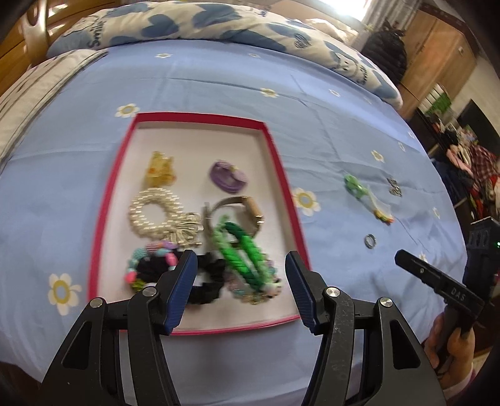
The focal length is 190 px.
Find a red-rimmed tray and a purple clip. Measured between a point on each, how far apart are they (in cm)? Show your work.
Red-rimmed tray: pixel (283, 175), depth ≈ 24.7 cm
Purple clip: pixel (227, 176), depth ≈ 24.5 cm
Gap across the image ≈ 7.2 cm
Depth gap = 24.7 − 24.5 = 0.2 cm
Distance = √(gap across the image² + depth gap²) = √(7.2² + 0.2²) = 7.2 cm
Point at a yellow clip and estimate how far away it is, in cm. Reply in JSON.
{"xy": [160, 170], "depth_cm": 20.7}
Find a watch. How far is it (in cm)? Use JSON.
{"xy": [241, 209], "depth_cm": 23.3}
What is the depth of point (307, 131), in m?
0.363
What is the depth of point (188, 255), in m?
0.109
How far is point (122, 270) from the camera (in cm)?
15.9
